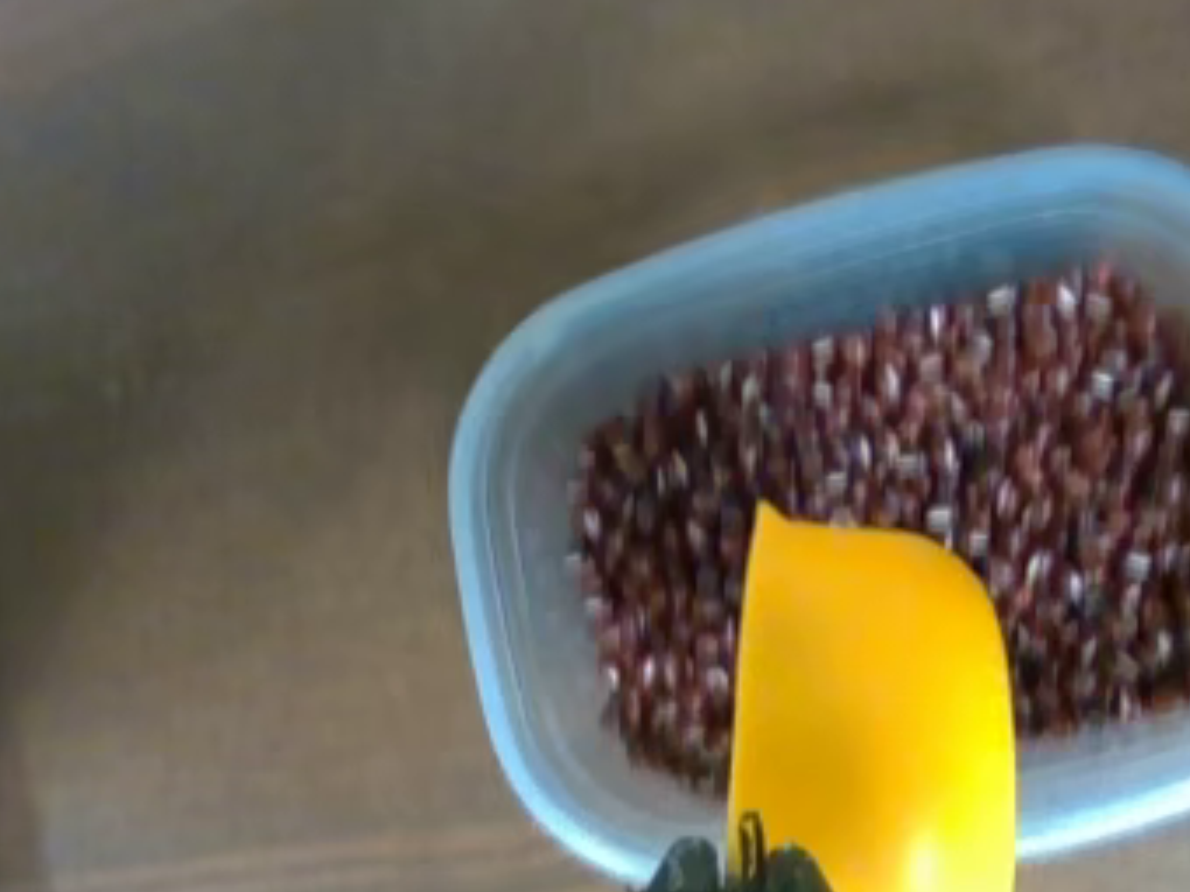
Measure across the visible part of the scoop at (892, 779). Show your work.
True size ≈ 2.8 cm
Opposite edges: (734, 768), (1013, 788)
Apparent size = √((1013 - 734)² + (788 - 768)²) = 280 px
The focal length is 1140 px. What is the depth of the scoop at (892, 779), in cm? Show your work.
Distance = focal length × true size / apparent size = 1140 × 2.8 / 280 = 11.4 cm
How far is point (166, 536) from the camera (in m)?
0.319
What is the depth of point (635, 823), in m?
0.211
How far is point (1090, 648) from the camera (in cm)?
22.2
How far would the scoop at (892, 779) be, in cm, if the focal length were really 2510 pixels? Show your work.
Distance = focal length × true size / apparent size = 2510 × 2.8 / 280 = 25.1 cm
